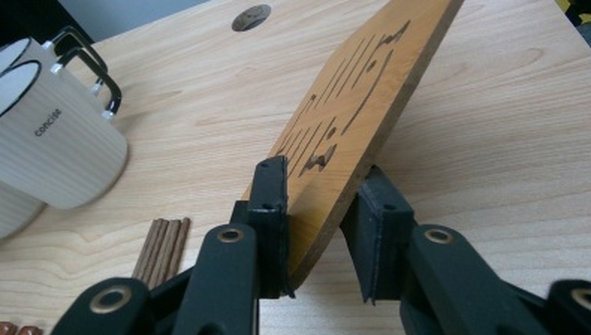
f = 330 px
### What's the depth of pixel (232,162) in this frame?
10 inches.

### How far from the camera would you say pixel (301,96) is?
10 inches.

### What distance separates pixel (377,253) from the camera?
3 inches.

